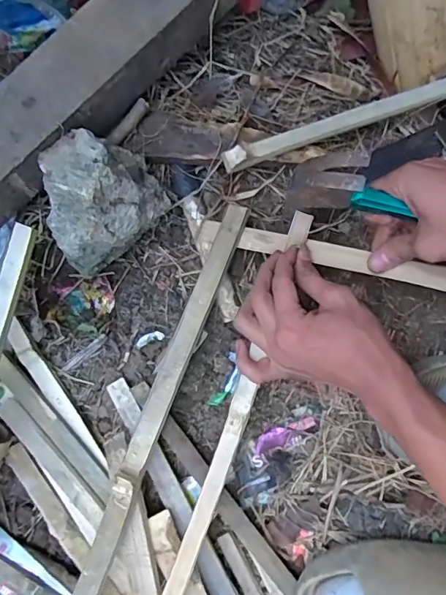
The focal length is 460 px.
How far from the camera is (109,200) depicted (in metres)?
0.367

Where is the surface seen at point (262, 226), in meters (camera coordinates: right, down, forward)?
(0.040, -0.071, 0.457)

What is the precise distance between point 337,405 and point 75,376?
243mm

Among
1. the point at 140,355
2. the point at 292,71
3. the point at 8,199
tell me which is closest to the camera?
the point at 8,199

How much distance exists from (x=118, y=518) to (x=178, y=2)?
426 mm

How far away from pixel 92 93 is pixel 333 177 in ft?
0.675

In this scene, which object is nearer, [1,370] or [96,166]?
[96,166]

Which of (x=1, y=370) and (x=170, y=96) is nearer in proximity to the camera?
(x=1, y=370)

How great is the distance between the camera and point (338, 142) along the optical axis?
467 millimetres

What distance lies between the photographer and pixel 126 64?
373mm

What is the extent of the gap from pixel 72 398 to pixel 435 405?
0.302m

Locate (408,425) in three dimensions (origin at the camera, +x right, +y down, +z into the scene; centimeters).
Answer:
(12.9, 8.9, 32.0)

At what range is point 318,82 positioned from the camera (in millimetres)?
480

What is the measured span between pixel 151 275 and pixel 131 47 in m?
0.194

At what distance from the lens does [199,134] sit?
435 mm

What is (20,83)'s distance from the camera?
1.218 feet

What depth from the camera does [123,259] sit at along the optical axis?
1.490 ft

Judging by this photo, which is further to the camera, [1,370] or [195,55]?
[195,55]

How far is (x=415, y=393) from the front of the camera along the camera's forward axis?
32.5 centimetres

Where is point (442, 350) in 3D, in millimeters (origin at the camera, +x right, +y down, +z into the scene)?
(207, 50, 432)

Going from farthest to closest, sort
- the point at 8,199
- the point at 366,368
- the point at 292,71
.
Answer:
the point at 292,71, the point at 8,199, the point at 366,368

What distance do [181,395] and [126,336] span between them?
7.5 centimetres

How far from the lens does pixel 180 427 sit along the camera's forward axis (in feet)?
1.376
